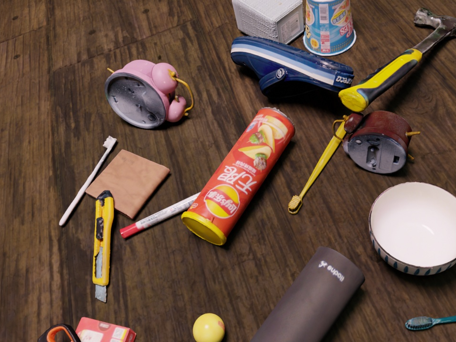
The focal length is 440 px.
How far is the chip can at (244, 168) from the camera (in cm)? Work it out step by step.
Edges: (280, 111), (197, 236)
True size across the view ≈ 22.4 cm
Size in pixels = √((280 − 197)² + (236 − 111)²) = 150 px
Depth = focal length × true size / size in pixels = 440 × 22.4 / 150 = 65.7 cm
